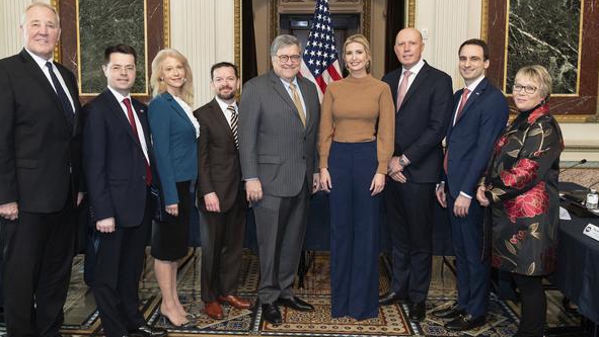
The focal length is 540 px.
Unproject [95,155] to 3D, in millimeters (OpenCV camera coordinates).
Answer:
(-923, -60, 2459)

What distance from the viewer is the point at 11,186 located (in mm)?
2268

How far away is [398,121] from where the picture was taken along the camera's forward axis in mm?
3174

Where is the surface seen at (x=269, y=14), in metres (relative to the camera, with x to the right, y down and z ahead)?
(-0.46, -2.32, 8.20)

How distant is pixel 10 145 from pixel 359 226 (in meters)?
1.81

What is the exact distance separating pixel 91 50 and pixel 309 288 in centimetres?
372

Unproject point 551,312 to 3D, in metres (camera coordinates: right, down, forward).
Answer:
(1.56, 0.89, 3.38)

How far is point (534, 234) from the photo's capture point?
8.15 ft

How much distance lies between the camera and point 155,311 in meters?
3.35

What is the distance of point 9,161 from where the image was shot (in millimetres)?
2257

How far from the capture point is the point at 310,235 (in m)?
3.65

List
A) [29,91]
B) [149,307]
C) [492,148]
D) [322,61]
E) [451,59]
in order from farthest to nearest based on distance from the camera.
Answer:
[451,59]
[322,61]
[149,307]
[492,148]
[29,91]

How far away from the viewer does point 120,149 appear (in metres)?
2.54

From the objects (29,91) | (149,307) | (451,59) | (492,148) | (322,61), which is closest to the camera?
(29,91)

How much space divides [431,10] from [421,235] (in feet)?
11.1

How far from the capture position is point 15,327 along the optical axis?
244 centimetres

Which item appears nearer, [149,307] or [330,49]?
[149,307]

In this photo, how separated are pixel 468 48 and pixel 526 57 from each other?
313 cm

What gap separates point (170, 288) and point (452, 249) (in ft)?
5.84

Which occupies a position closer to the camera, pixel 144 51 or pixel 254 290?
pixel 254 290

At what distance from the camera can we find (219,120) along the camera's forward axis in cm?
303

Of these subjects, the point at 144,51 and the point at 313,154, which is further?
the point at 144,51

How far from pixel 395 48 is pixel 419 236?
1.12m
